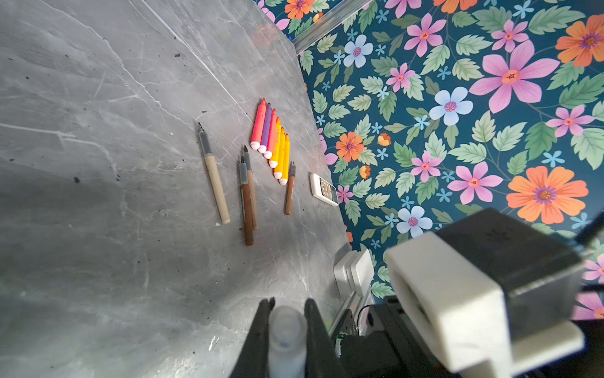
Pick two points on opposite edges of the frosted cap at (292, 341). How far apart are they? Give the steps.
Actual span: about 1.2 cm
Opposite edges: (268, 341), (306, 342)
Apparent span = sqrt((306 - 268)^2 + (342 - 341)^2) = 38 px
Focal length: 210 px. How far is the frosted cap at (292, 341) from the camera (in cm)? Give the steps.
Depth = focal length * actual span / apparent span = 210 * 1.2 / 38 = 6.6 cm
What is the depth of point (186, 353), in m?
0.189
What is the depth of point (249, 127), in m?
0.364
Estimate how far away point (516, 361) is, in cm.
6.5
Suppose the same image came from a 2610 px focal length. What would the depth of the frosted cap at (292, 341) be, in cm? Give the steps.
Depth = focal length * actual span / apparent span = 2610 * 1.2 / 38 = 82.4 cm
